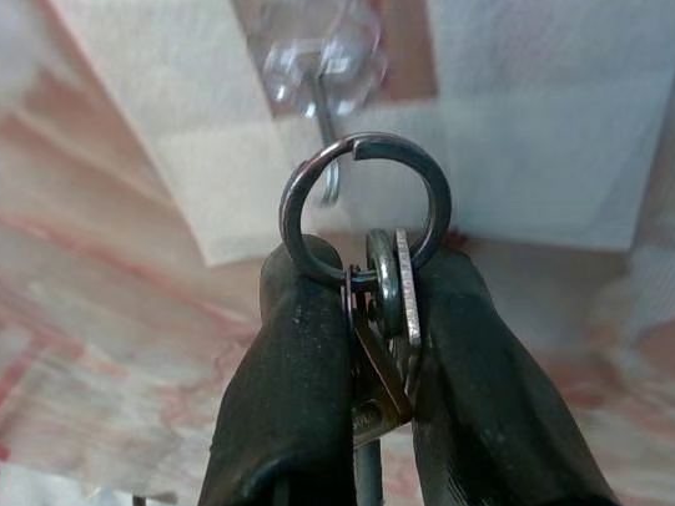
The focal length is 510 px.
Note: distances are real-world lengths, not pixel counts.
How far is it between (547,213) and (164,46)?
0.07 meters

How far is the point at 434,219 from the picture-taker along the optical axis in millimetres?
89

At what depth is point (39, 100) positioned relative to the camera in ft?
0.32

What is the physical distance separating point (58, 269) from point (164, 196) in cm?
7.2

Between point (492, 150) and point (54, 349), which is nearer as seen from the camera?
point (492, 150)

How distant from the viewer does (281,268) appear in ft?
0.33

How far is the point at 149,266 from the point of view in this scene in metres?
0.14

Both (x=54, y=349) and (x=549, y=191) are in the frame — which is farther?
(x=54, y=349)

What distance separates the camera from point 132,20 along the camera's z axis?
7.9 centimetres

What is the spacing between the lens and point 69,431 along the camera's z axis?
1.423 feet

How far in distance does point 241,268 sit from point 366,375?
0.06 m

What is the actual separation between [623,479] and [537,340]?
0.377 feet

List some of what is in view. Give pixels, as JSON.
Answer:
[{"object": "key ring", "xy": [364, 203]}, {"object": "small clear hook", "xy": [325, 77]}]

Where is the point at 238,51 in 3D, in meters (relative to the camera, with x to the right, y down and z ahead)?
(-0.016, -0.032, 0.079)

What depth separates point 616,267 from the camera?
100mm

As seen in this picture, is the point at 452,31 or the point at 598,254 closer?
the point at 452,31

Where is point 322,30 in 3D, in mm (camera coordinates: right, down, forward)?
(-2, -33, 73)

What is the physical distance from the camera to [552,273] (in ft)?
0.34
